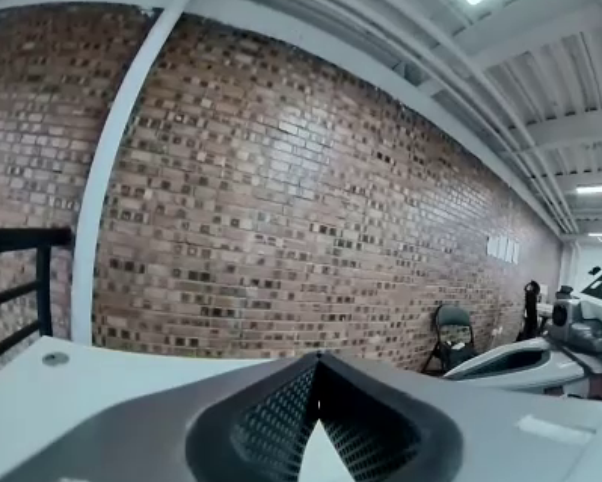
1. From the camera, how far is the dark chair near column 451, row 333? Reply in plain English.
1.98 metres.
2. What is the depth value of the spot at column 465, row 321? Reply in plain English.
1.77 metres, roughly.
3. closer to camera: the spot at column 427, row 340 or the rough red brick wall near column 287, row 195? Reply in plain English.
It's the rough red brick wall near column 287, row 195.
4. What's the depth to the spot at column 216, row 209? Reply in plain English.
The spot at column 216, row 209 sits about 1.17 metres away.
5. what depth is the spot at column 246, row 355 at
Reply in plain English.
Depth: 1.24 metres.
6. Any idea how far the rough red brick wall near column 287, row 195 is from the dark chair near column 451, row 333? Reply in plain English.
Around 2.16 metres, point to point.
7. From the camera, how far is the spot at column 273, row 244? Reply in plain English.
Somewhere near 1.29 metres.
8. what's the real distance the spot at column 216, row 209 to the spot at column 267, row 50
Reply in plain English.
It's about 1.07 metres.
